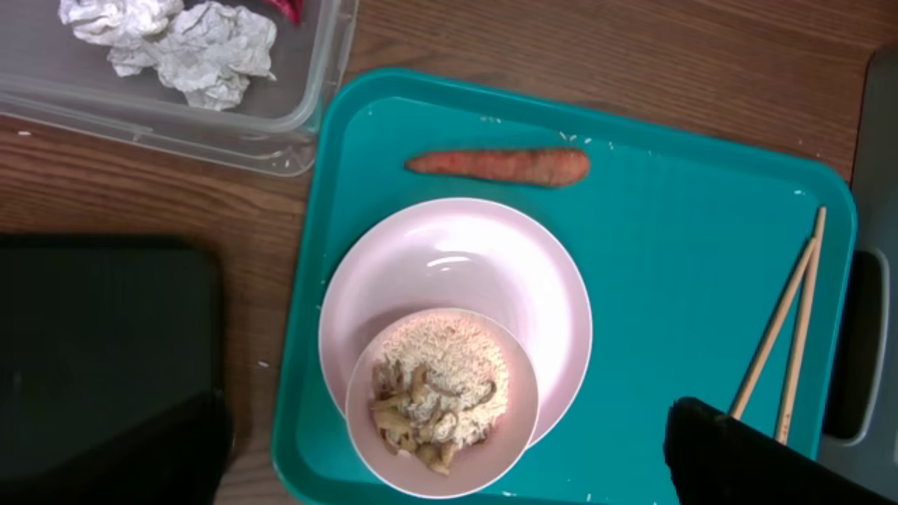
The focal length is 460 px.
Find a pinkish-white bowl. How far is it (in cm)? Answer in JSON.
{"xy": [481, 463], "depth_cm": 30.1}
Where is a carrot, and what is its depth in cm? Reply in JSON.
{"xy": [553, 167], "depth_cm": 30.3}
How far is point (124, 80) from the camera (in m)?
0.29
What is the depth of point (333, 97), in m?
0.30
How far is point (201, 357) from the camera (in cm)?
29.7
